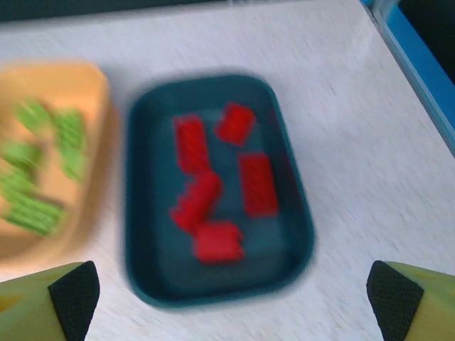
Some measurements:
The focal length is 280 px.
**Question:** How far should the end effector advance along its axis to be level with the green plastic brick seen at (x=30, y=113)?
A. 29cm
B. 16cm
C. 9cm
D. 5cm
**Answer:** A

**Question:** How far should the end effector advance along its axis to be level with the orange tray seen at (x=60, y=84)?
A. 56cm
B. 192cm
C. 30cm
D. 104cm
**Answer:** C

**Question:** How far should the end effector advance along its axis to be level with the teal tray seen at (x=168, y=278)?
A. 13cm
B. 7cm
C. 3cm
**Answer:** A

